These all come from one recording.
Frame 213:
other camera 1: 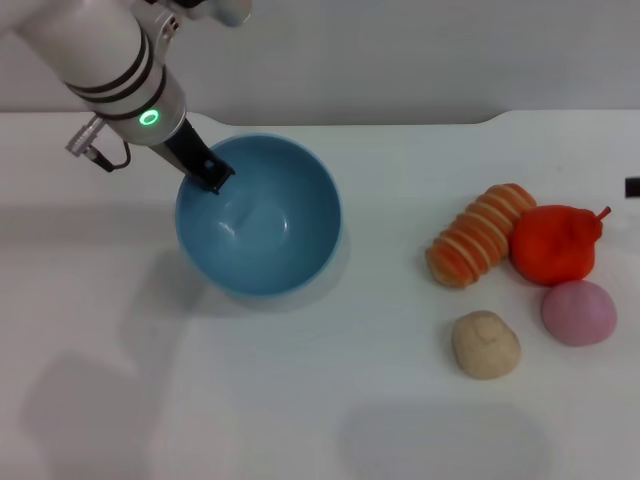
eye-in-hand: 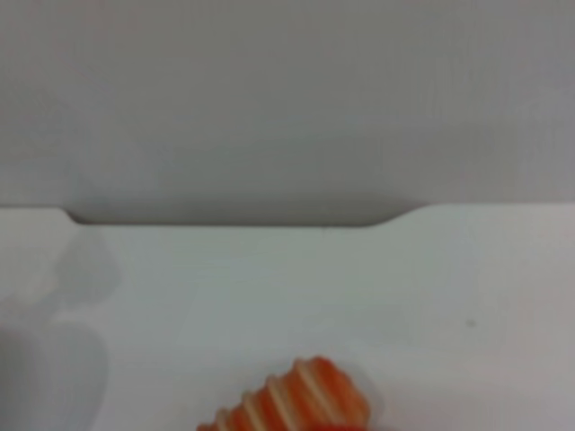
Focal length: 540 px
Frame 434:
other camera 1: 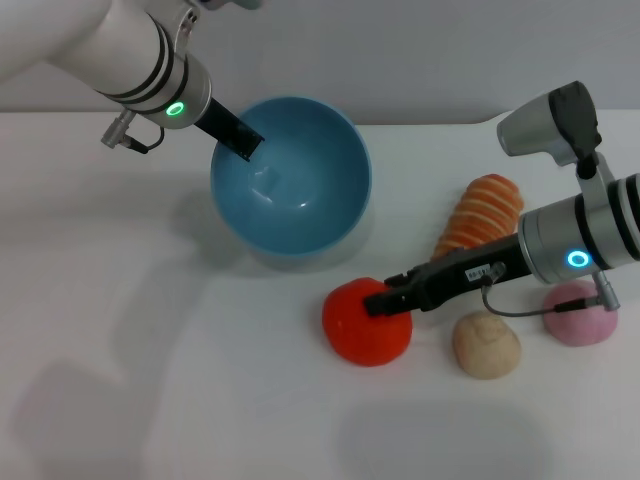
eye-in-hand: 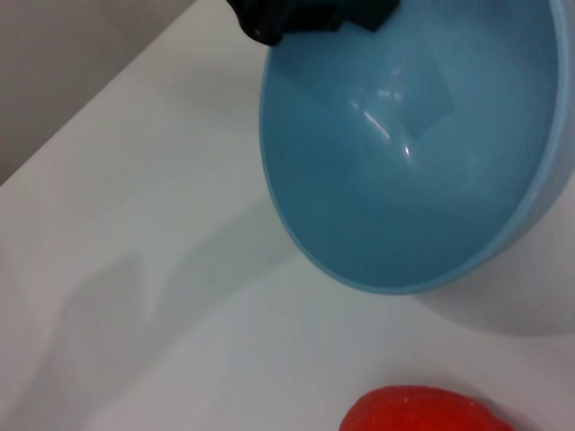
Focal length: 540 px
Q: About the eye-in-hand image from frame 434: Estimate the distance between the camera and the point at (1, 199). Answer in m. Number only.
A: 0.600
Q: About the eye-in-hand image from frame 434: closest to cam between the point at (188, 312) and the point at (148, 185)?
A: point at (188, 312)
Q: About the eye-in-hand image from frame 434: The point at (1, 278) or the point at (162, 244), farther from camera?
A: point at (1, 278)
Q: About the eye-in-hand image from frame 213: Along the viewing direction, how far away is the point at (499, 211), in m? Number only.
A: 0.403
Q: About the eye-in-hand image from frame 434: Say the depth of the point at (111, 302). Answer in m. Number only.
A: 0.418
